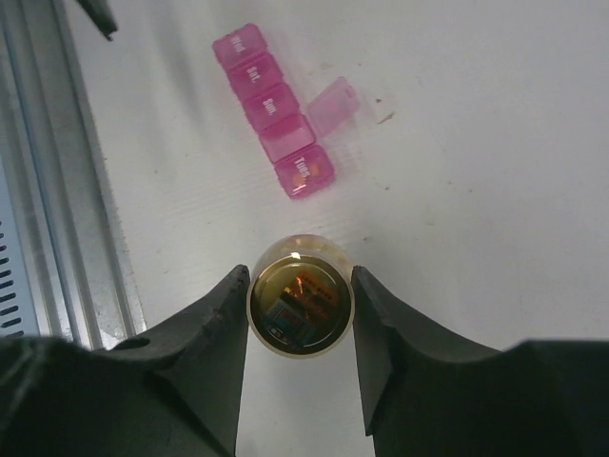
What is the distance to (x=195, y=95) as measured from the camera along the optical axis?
1.022ft

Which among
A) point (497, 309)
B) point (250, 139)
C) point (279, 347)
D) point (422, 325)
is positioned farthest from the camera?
point (250, 139)

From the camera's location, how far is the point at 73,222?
31.1 centimetres

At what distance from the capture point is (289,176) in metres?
0.273

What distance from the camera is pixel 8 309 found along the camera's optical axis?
11.96 inches

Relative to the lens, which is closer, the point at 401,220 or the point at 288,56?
the point at 401,220

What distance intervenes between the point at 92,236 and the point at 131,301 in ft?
0.214

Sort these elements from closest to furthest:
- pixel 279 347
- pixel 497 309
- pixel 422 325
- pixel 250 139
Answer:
pixel 422 325 → pixel 279 347 → pixel 497 309 → pixel 250 139

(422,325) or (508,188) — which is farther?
(508,188)

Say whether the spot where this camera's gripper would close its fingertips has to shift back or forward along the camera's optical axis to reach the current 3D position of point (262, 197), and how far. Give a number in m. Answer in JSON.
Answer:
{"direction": "forward", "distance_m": 0.146}

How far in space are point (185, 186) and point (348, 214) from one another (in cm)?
13.5

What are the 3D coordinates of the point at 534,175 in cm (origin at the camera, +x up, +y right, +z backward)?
(4.2, 17.3, -27.9)

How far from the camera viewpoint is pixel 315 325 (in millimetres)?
133

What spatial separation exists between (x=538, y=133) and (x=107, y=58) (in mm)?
366

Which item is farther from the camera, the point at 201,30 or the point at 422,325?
the point at 201,30

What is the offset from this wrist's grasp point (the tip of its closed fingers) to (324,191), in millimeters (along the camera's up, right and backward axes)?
(48, 16, -142)

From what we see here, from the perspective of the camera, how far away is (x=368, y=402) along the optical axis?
4.28 inches

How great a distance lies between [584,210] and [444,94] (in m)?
0.136

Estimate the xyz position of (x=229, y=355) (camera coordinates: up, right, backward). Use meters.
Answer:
(-0.035, -0.021, -0.103)

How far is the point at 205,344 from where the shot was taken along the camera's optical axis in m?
0.079

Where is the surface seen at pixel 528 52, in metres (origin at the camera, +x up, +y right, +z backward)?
(0.142, 0.177, -0.292)

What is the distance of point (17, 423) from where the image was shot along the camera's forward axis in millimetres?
32

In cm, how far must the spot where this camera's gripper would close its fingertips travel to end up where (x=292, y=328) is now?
2.4

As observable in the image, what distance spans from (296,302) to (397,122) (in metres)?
0.210

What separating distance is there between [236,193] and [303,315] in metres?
0.183

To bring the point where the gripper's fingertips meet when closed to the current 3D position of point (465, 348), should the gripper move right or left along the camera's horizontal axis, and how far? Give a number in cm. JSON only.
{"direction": "right", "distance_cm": 3.2}

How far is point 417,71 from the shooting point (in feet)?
0.977
